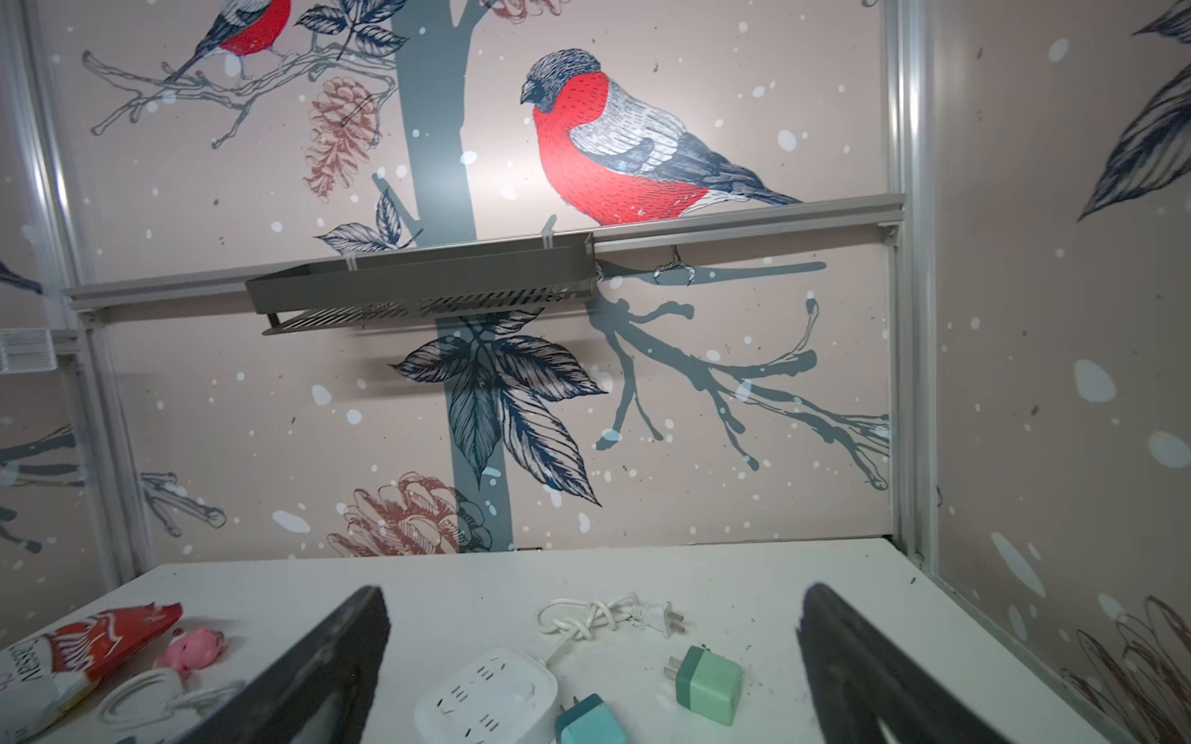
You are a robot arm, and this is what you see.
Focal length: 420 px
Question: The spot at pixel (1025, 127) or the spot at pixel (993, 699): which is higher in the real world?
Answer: The spot at pixel (1025, 127).

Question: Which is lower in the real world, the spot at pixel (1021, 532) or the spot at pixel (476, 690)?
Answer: The spot at pixel (476, 690).

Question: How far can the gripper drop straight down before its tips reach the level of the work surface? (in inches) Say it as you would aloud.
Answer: Ten inches.

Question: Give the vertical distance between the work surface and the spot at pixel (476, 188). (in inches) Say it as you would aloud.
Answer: Twenty inches.

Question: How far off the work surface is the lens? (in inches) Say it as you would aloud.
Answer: Twelve inches.

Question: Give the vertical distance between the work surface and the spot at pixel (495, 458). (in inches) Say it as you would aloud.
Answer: Five inches.

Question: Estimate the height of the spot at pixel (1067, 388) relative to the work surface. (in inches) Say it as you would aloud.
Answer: Nine inches.

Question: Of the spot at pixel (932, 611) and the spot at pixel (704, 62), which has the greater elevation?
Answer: The spot at pixel (704, 62).

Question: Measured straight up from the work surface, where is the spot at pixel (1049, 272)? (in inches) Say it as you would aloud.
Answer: Twelve inches.

